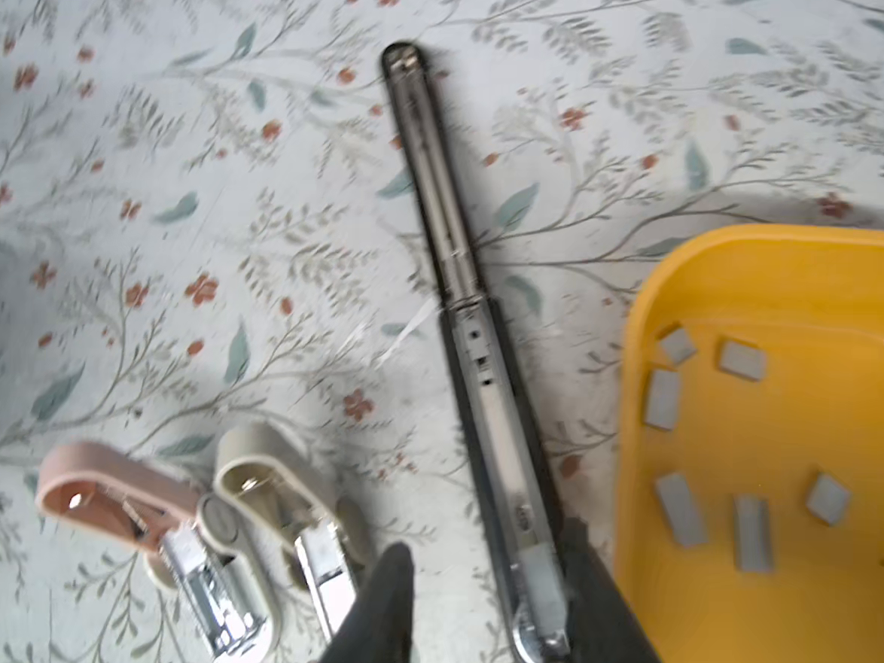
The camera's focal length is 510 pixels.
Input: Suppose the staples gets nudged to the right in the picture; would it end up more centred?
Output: no
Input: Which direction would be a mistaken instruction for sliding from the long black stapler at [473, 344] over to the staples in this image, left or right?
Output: left
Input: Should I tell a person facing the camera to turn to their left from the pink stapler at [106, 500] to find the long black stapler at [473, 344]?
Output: yes
